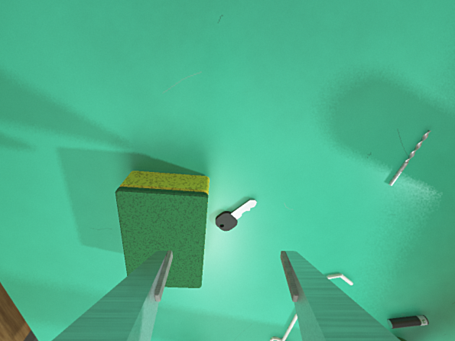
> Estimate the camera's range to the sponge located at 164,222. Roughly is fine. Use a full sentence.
The sponge located at 164,222 sits 16 cm from the camera.
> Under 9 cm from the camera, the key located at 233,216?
Nope.
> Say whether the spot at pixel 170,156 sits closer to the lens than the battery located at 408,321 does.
Yep.
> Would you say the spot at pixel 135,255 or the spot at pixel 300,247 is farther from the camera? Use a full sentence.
Measured from the camera, the farther of the spot at pixel 135,255 and the spot at pixel 300,247 is the spot at pixel 300,247.
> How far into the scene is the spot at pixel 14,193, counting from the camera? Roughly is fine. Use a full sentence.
From the viewpoint of this photo, the spot at pixel 14,193 is 18 cm away.
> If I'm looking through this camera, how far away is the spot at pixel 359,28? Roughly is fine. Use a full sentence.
The camera is separated from the spot at pixel 359,28 by 14 cm.
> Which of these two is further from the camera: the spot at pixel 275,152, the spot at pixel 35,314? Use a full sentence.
Measured from the camera, the farther of the spot at pixel 275,152 and the spot at pixel 35,314 is the spot at pixel 35,314.
